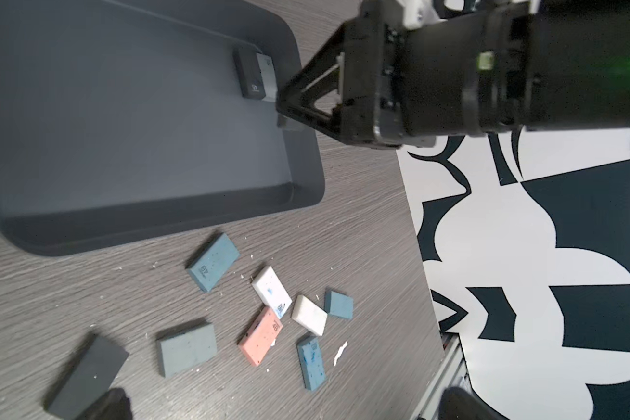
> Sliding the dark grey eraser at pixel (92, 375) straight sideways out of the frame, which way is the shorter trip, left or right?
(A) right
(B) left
B
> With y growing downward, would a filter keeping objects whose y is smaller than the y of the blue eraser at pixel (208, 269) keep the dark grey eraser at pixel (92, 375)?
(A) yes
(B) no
B
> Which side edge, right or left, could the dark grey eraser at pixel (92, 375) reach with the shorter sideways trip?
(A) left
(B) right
A
